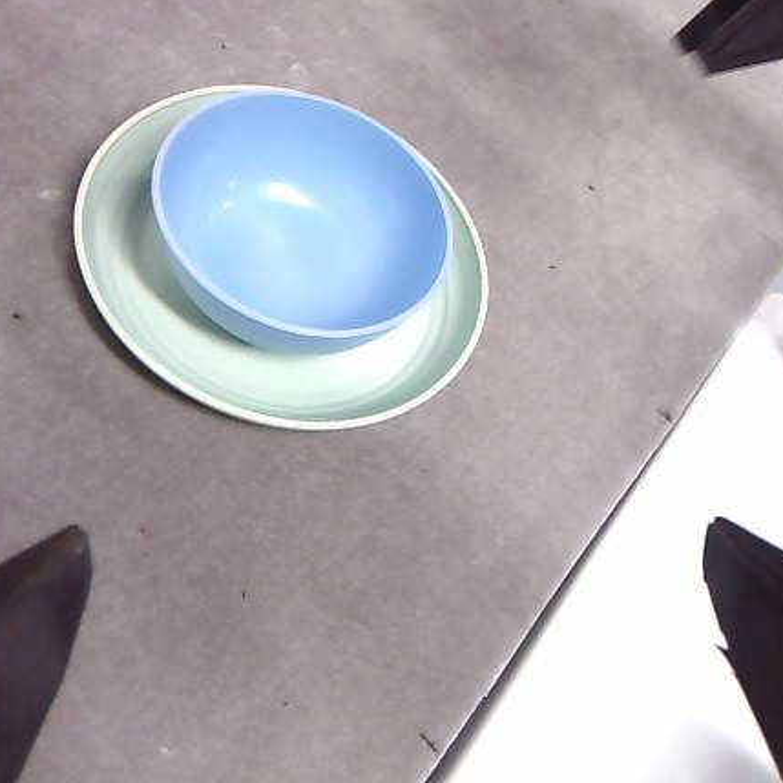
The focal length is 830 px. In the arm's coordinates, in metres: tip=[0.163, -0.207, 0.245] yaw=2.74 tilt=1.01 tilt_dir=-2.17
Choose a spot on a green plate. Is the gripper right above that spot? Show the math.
Green plate: pixel (360, 386)
Going straight down, the gripper lands: below the image
Error right in the image ≈ 0.043 m
Error up in the image ≈ 0.168 m
Image right, in the arm's axes = (cos(yaw), sin(yaw)) = (cos(2.74), sin(2.74)) = (-0.920, 0.391)
Image up, in the arm's axes = (-sin(yaw), cos(yaw)) = (-0.391, -0.920)
Move = error right * image right + error up * image up = 0.043 * (-0.920, 0.391) + 0.168 * (-0.391, -0.920) = (-0.105, -0.138) m
Target = tip + move = (0.163, -0.207) + (-0.105, -0.138) = (0.058, -0.345) m
Distance to move = sqrt((-0.105)^2 + (-0.138)^2) = 0.173 m
Lined up (within 0.02 m)? 0.173 >= 0.02, so no
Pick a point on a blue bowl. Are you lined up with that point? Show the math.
Blue bowl: pixel (307, 230)
Going straight down, the gripper lands: below the image
Error right in the image ≈ 0.010 m
Error up in the image ≈ 0.253 m
Image right, in the arm's axes = (cos(yaw), sin(yaw)) = (cos(2.74), sin(2.74)) = (-0.920, 0.391)
Image up, in the arm's axes = (-sin(yaw), cos(yaw)) = (-0.391, -0.920)
Move = error right * image right + error up * image up = 0.010 * (-0.920, 0.391) + 0.253 * (-0.391, -0.920) = (-0.108, -0.229) m
Target = tip + move = (0.163, -0.207) + (-0.108, -0.229) = (0.055, -0.436) m
Distance to move = sqrt((-0.108)^2 + (-0.229)^2) = 0.253 m
Lined up (within 0.02 m)? 0.253 >= 0.02, so no
